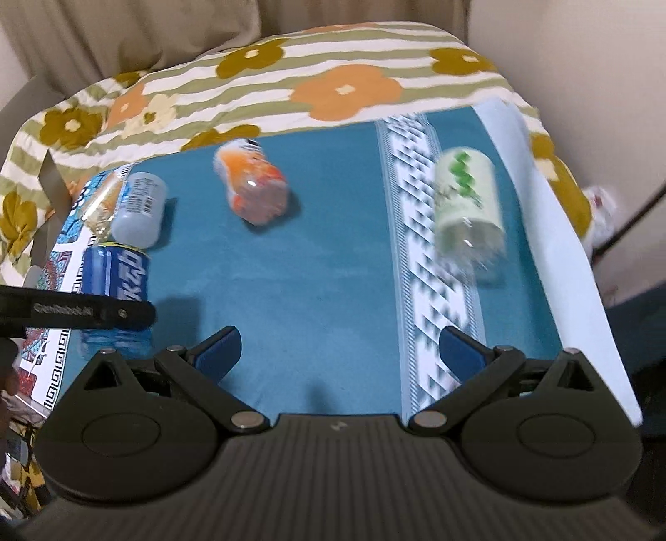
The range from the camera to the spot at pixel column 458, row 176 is 23.9 cm.
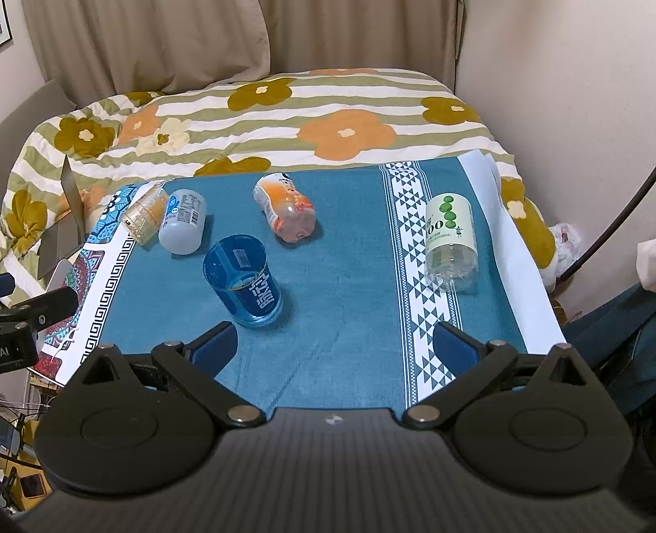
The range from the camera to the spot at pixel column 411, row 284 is 35.2 cm.
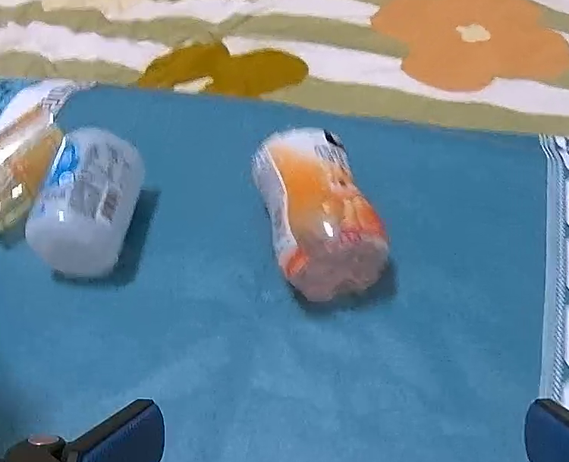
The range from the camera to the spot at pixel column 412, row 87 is 70.0 cm.
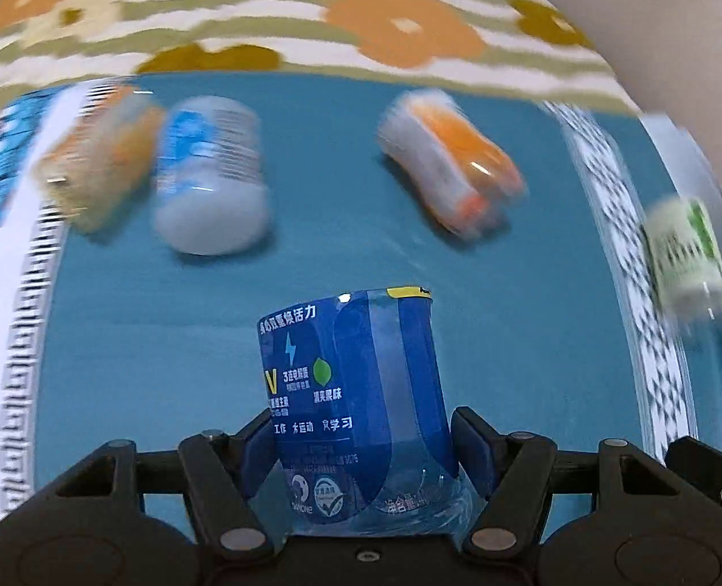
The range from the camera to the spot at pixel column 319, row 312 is 12.2 cm.
